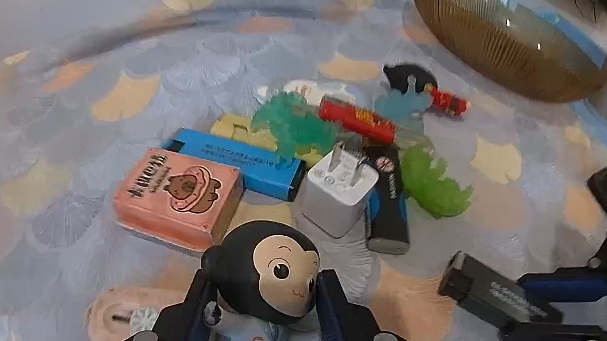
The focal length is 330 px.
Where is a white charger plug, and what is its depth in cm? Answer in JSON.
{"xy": [341, 182], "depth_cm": 14.2}
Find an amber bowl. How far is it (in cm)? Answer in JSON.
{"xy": [491, 31], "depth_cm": 19.6}
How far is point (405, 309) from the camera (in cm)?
13.4
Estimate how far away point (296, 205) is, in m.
0.171
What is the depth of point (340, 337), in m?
0.080
